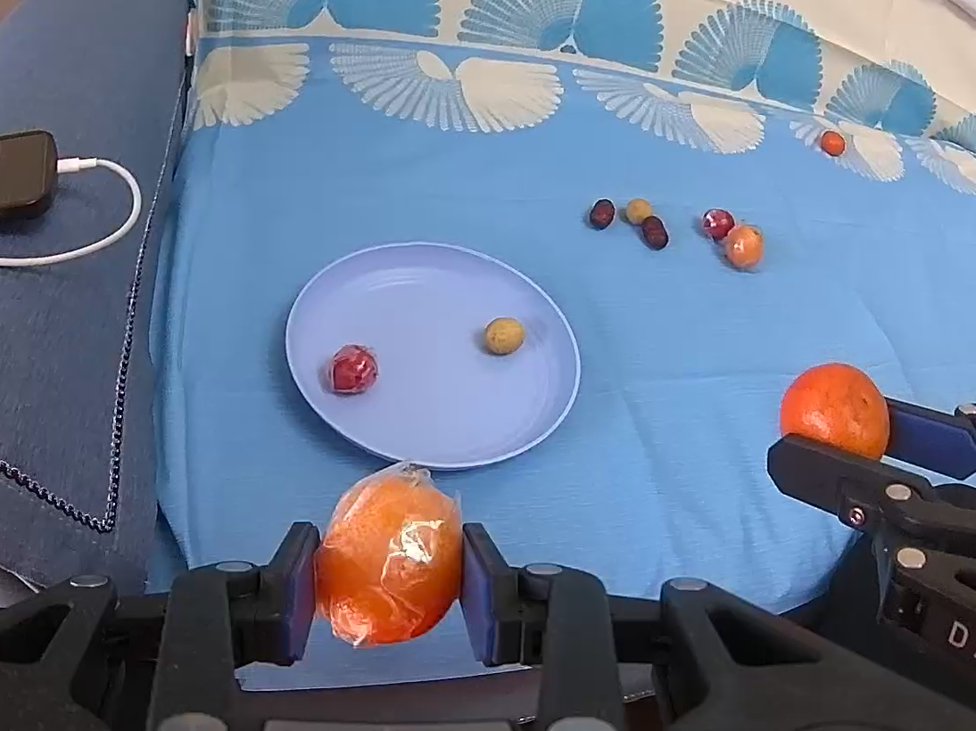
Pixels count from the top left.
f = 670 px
Question: So that the arms' paths don't cross, which object should the left-hand arm in the image handle, the red wrapped fruit at x=355, y=370 or the small yellow-green fruit at x=503, y=334?
Answer: the red wrapped fruit

Question: A horizontal scan of the image sees the red wrapped fruit at x=355, y=370 before the small yellow-green fruit at x=503, y=334. At which edge, right or left, does the scan finish?
Answer: right

